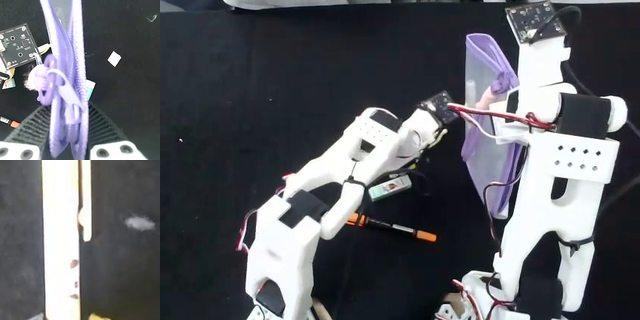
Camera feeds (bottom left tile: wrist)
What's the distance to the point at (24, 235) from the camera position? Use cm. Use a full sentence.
The distance between the lens and the point at (24, 235) is 12.2 cm.
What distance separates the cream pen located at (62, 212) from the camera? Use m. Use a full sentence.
Along the camera's viewing axis, the cream pen located at (62, 212) is 0.112 m out.
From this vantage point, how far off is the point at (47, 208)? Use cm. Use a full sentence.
The camera is separated from the point at (47, 208) by 11.4 cm.
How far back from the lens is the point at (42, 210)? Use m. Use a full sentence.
Measured from the camera, the point at (42, 210) is 0.119 m away.
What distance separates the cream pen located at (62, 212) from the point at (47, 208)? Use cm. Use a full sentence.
The distance of the cream pen located at (62, 212) from the point at (47, 208) is about 0.5 cm.
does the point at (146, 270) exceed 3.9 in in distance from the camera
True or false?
true
